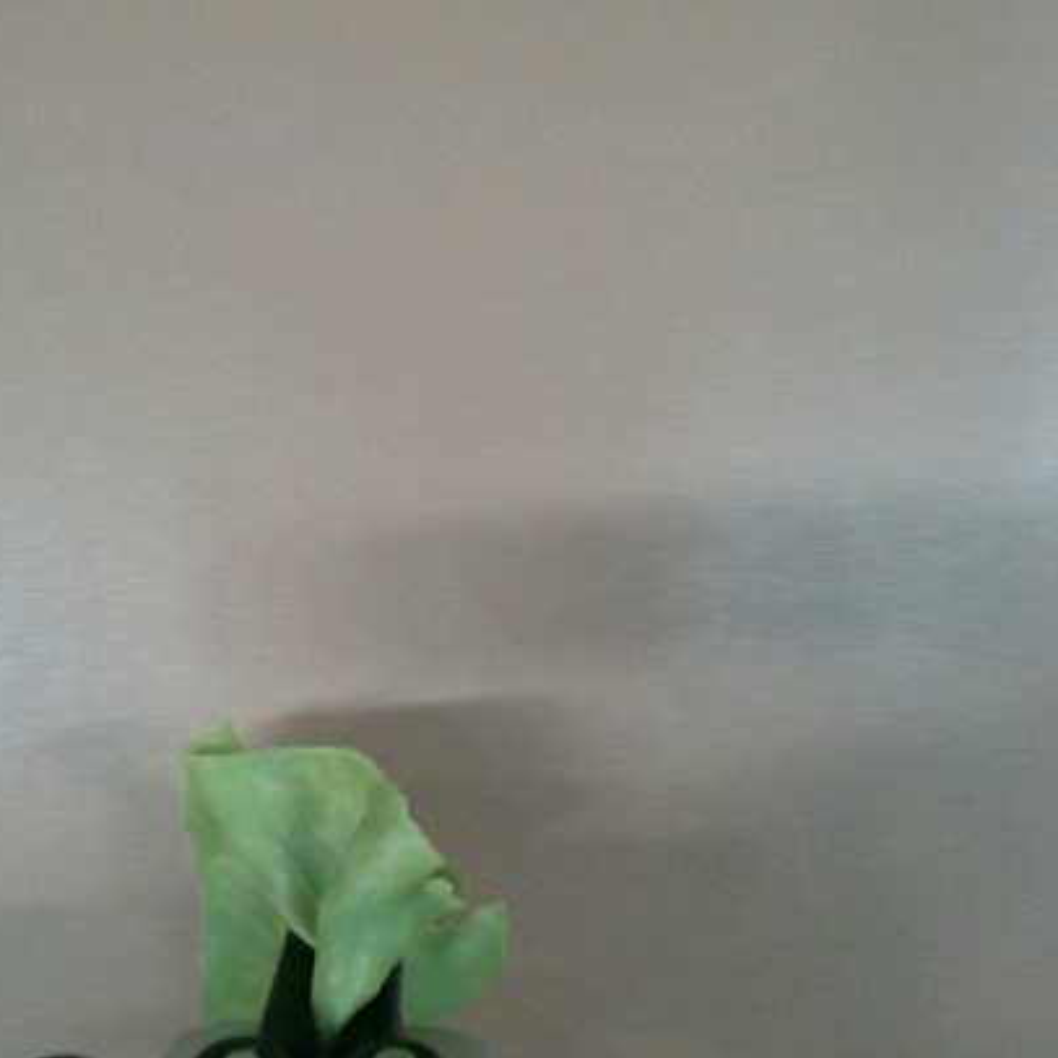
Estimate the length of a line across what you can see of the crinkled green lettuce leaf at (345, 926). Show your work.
True size: about 3.8 cm
Opposite edges: (345, 749), (345, 1022)
Size in the image = 1022 - 749 = 273 px
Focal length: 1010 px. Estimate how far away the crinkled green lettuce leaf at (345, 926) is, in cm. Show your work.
Depth = focal length * true size / size in the image = 1010 * 3.8 / 273 = 14.1 cm
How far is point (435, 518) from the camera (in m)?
0.20
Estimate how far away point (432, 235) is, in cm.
19.7
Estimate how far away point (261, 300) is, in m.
0.20
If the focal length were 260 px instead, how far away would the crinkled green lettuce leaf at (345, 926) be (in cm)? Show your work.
Depth = focal length * true size / size in the image = 260 * 3.8 / 273 = 3.6 cm
